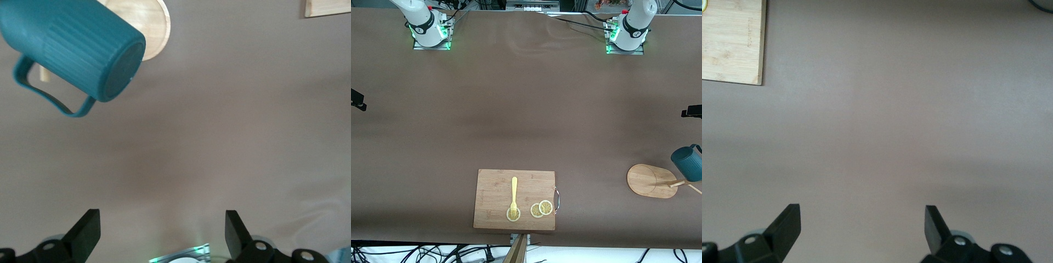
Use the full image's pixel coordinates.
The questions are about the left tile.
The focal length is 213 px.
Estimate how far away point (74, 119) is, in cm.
45.1
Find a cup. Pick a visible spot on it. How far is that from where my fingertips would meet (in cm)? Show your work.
Where the fingertips would meet: at (163, 214), depth ~ 16.4 cm
Cup: at (77, 46), depth ~ 16.4 cm
Ahead = object depth - fingertip depth = 16.4 - 16.4 = 0.0 cm
Right of the fingertips ~ -6.7 cm
Down from the fingertips ~ -13.0 cm
Straight-line distance = sqrt(ahead**2 + right**2 + down**2) = sqrt(0.0**2 + (-6.7)**2 + (-13.0)**2) = 14.6 cm
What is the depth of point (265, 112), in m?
0.548
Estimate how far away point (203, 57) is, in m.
0.462
